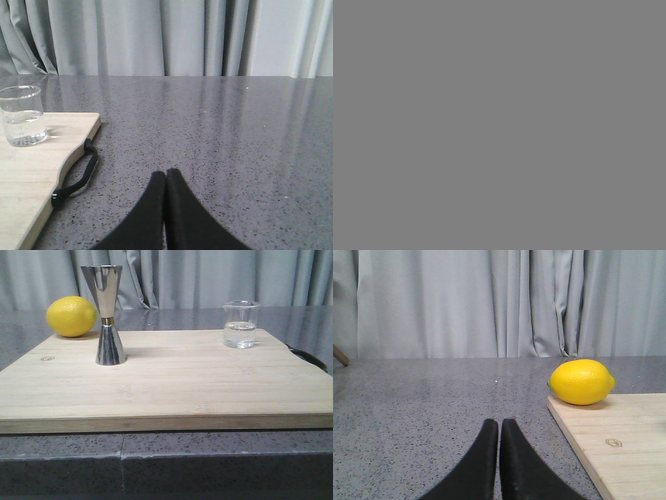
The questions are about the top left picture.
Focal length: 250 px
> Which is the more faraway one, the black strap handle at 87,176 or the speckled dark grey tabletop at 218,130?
The speckled dark grey tabletop.
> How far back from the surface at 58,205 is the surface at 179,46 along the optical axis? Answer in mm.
About 469 mm.
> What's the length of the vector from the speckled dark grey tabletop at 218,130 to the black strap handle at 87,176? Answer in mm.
About 208 mm.
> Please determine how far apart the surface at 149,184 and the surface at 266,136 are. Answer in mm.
About 313 mm.
